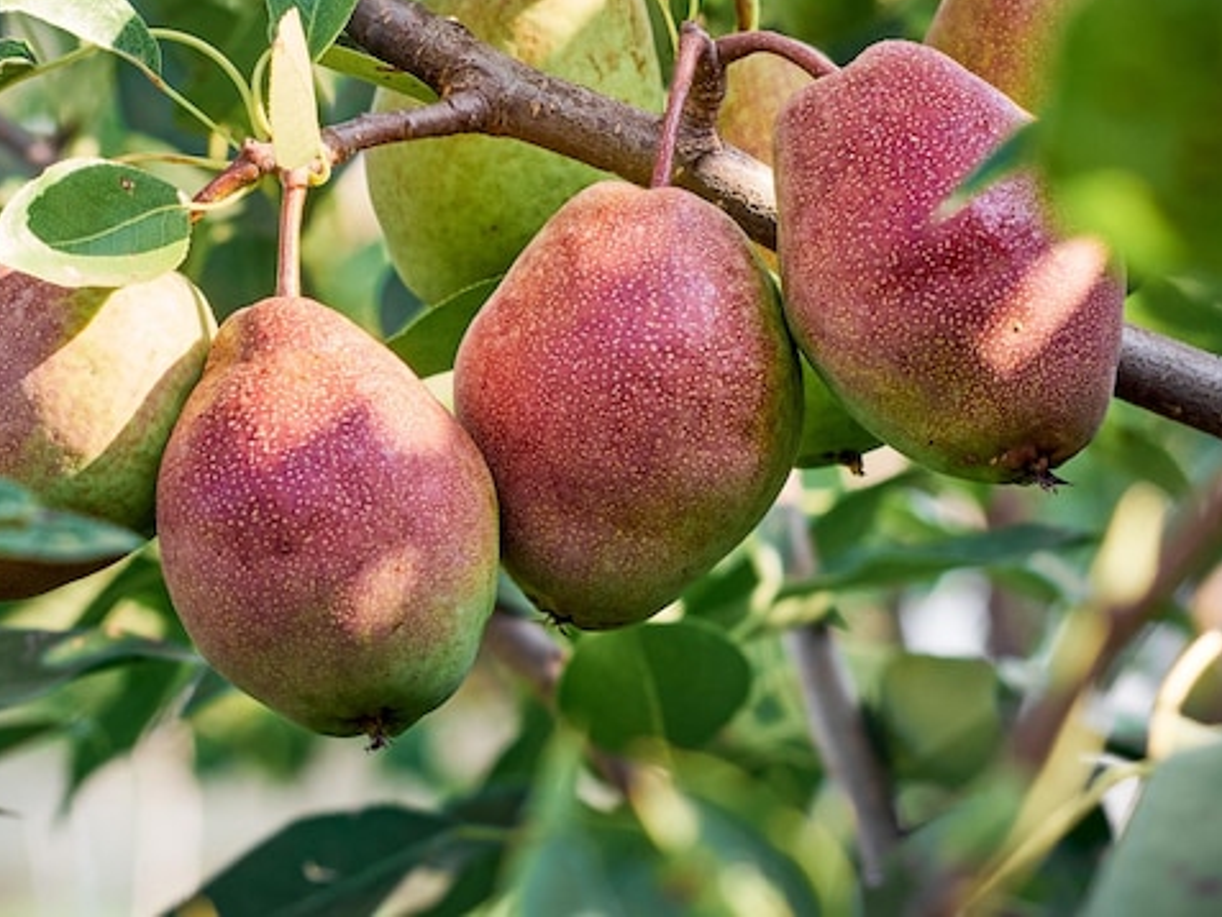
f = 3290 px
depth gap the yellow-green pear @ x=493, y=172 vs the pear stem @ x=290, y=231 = 4.7 inches
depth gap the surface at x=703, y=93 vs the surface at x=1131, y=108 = 9.0 inches
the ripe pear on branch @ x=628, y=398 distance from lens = 23.6 inches
